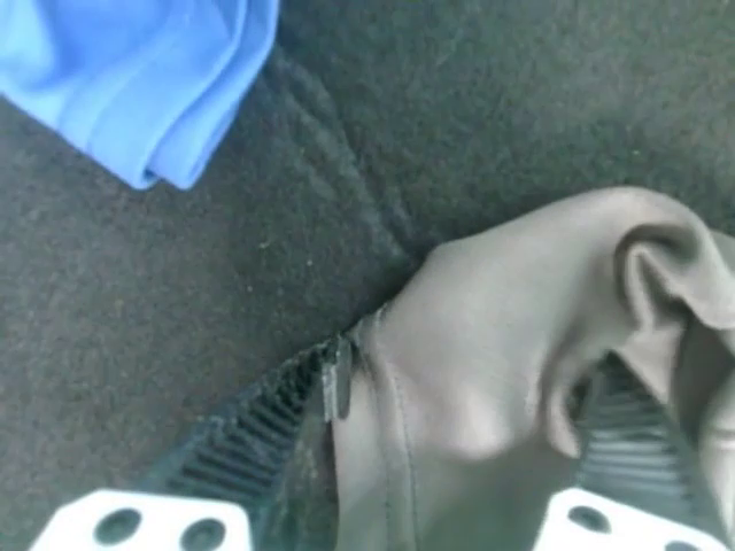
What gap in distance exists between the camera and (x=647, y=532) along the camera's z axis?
0.273 ft

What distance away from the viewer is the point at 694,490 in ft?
0.308

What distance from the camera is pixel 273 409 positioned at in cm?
11.7

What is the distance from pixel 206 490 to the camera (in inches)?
3.82

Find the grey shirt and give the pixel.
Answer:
(494, 346)

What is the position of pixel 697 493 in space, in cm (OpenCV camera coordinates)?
(5.8, 3.9, 9.3)

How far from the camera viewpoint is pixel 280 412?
4.60 inches

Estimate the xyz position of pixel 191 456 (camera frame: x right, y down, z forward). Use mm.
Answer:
(-36, 35, 101)

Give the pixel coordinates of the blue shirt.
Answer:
[151, 80]

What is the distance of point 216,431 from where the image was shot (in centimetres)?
10.7

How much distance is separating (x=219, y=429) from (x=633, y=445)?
8.4 cm

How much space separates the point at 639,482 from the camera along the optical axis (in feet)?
0.318

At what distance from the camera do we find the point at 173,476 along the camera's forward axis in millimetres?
96
